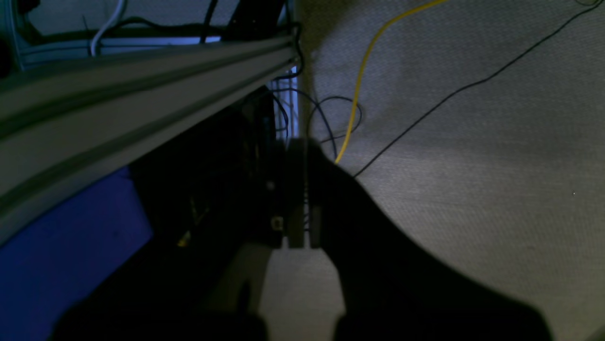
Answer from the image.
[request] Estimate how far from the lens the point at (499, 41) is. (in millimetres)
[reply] 556 mm
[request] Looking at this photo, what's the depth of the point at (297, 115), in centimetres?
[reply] 66.8 cm
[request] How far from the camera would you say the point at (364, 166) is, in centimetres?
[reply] 76.7 cm
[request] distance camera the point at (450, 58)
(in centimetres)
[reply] 59.0 cm
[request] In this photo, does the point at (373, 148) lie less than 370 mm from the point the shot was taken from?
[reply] nope
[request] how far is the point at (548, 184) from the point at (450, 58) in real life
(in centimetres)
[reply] 44.3 cm
